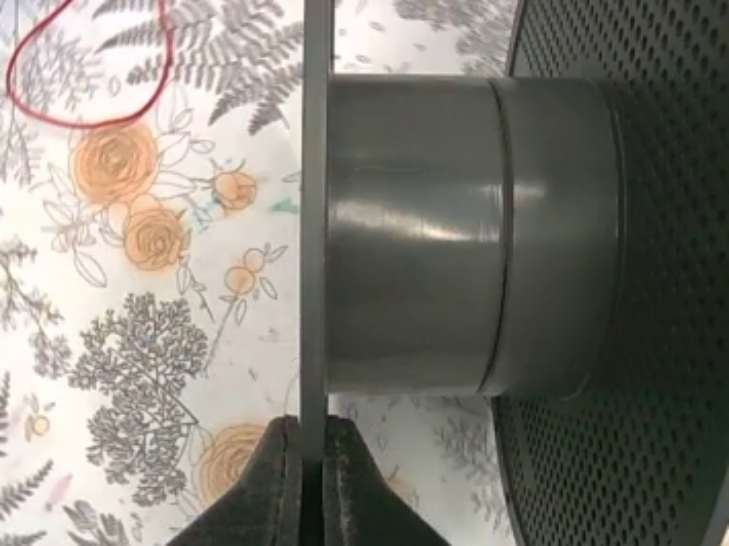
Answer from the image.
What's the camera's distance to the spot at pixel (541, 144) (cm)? about 17.4 centimeters
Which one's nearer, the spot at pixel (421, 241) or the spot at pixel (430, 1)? the spot at pixel (421, 241)
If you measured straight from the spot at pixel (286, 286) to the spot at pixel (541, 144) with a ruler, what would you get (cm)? about 16.7 centimeters
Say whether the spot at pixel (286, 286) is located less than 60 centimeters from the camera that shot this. yep
